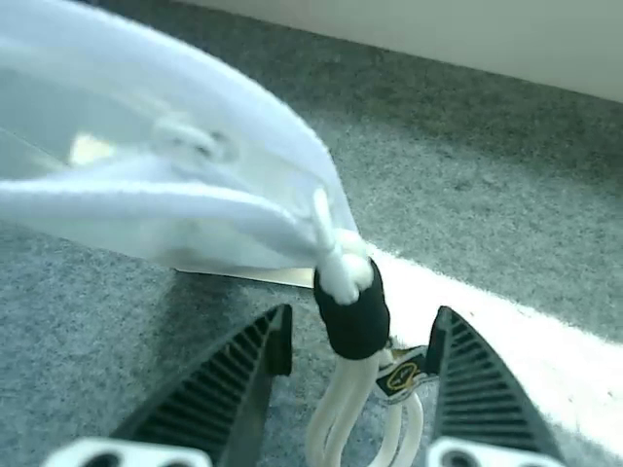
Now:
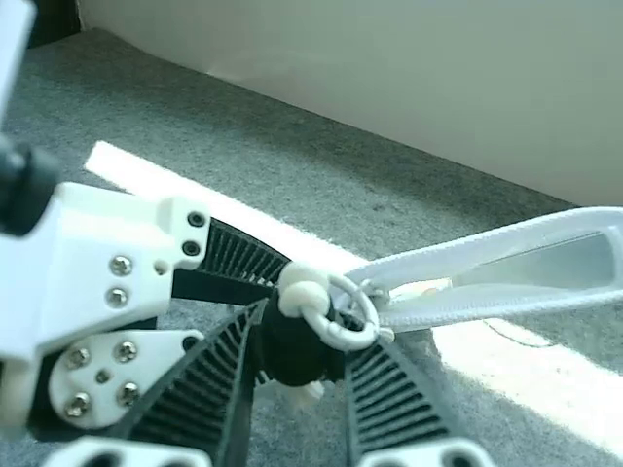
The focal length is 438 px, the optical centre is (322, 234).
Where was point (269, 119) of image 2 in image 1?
[293, 61]
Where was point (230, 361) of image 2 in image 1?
on the gripper
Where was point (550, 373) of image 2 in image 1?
out of view
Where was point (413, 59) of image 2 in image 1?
out of view
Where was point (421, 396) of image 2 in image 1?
on the gripper
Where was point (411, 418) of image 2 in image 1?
on the gripper
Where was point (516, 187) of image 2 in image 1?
out of view
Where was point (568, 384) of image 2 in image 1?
out of view
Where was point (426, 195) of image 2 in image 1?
[532, 152]
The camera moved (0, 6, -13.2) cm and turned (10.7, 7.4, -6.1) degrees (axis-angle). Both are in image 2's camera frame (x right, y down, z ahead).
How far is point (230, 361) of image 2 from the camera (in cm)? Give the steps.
In image 1: it moves with the camera, so can't triangulate
Depth by eye ≈ 10.2 cm
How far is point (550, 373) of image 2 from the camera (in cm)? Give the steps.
In image 1: out of view, so can't triangulate
Depth by eye ≈ 32.6 cm
